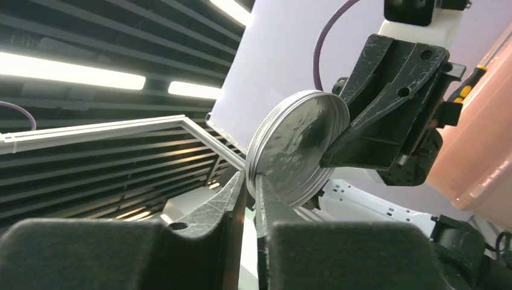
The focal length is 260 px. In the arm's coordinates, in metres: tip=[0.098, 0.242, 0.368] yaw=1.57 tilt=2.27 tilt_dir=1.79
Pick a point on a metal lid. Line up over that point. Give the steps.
Metal lid: pixel (304, 123)
Where the gripper would land: (255, 180)
Gap right in the picture ≈ 0.046 m
Gap up in the picture ≈ -0.006 m, ignoring height (the point only appears above the landing spot because of the viewpoint)
Picture right, in the arm's axes = (cos(yaw), sin(yaw)) = (cos(1.57), sin(1.57)) = (0.001, 1.000)
Picture up, in the arm's axes = (-sin(yaw), cos(yaw)) = (-1.000, 0.001)
Move = gap right × picture right + gap up × picture up = 0.046 × (0.001, 1.000) + (-0.006) × (-1.000, 0.001) = (0.006, 0.046) m
Target = tip + move = (0.098, 0.242) + (0.006, 0.046) = (0.104, 0.288) m
Length of the move = √(0.006² + 0.046²) = 0.046 m
Lined up before moving (within 0.02 m)? 0.046 ≥ 0.02, so no
